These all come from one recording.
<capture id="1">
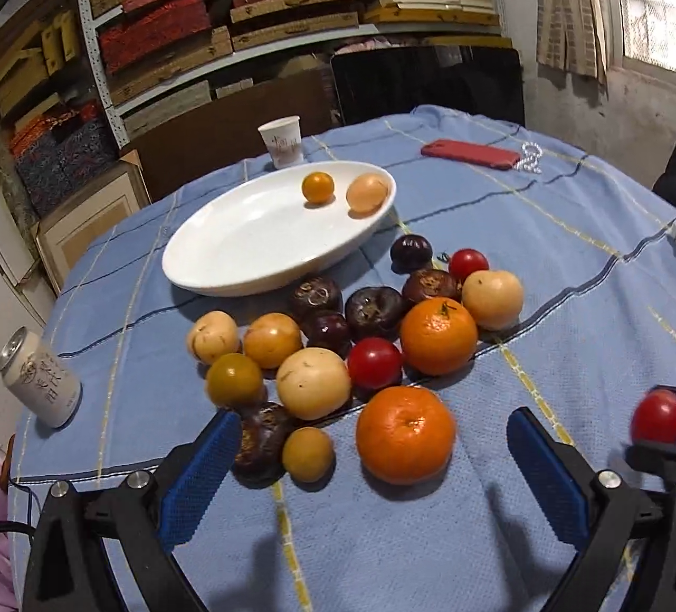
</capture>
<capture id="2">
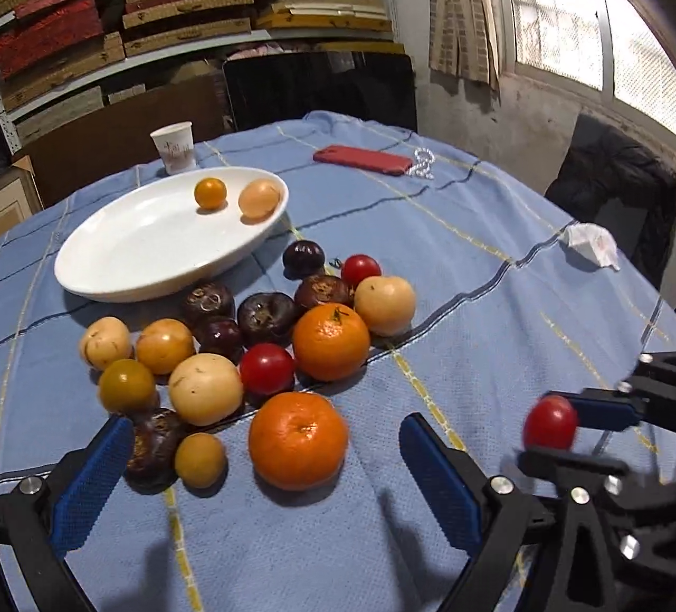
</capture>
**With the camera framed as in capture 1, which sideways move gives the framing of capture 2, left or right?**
Right

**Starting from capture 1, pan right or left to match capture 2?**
Right

